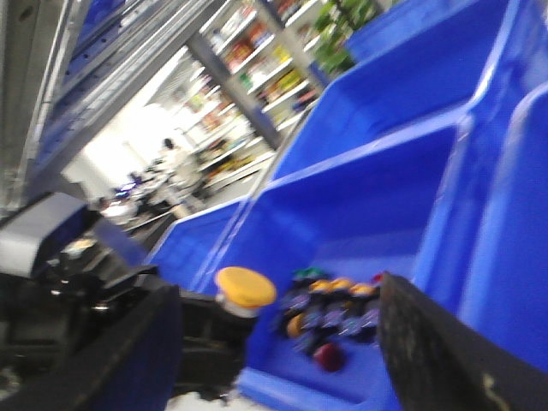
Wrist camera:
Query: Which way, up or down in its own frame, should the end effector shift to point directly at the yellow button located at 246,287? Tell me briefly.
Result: Go down.
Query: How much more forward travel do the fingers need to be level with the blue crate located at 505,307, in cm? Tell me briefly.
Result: Around 14.8 centimeters to go.
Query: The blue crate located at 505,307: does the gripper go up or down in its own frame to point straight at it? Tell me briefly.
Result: Move the gripper down.
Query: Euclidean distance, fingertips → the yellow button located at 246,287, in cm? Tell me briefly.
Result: roughly 14.0 centimeters
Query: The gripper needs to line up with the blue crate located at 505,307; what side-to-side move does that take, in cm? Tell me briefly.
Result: Something like 15.5 centimeters to the right.
